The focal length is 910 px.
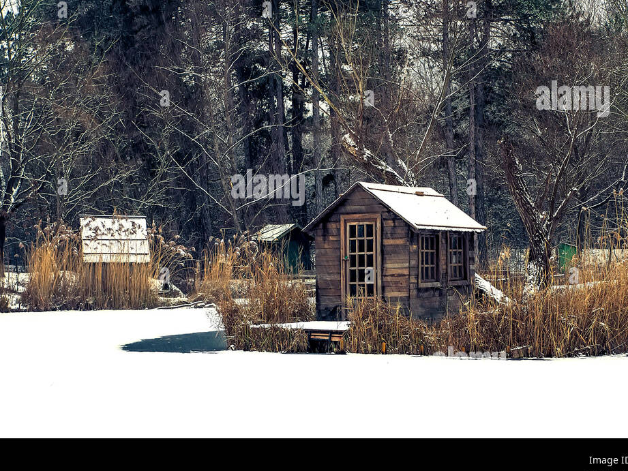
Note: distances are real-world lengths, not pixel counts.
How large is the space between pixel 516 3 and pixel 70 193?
16268 millimetres

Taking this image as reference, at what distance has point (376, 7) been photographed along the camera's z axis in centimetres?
3105

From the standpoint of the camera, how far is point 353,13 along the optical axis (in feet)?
94.4

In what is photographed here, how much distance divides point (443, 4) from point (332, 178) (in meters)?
9.44

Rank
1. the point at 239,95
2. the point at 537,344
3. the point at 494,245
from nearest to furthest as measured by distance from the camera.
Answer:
the point at 537,344, the point at 239,95, the point at 494,245

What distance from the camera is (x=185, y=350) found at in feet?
44.4

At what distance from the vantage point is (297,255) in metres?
32.1

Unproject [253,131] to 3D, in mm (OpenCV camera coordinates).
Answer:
(-1979, -3381, 29587)

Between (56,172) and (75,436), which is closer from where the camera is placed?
(75,436)

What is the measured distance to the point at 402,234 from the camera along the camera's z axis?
47.2 ft

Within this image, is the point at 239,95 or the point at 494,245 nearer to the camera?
the point at 239,95

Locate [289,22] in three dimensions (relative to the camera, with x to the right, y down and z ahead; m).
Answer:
(-0.85, -7.35, 31.33)

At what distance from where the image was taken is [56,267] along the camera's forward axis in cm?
2113

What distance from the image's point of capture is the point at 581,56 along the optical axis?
27460 mm

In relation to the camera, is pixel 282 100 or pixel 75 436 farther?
pixel 282 100

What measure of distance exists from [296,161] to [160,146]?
5.04m

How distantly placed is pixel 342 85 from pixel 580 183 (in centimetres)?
993

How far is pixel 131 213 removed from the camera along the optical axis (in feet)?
107

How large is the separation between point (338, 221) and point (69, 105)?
1677 cm

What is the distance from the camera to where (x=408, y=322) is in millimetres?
13321

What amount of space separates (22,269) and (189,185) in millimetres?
8553

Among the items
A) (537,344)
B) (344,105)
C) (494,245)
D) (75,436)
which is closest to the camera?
(75,436)

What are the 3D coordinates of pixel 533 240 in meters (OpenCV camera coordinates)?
(4.52, 0.10, 19.02)
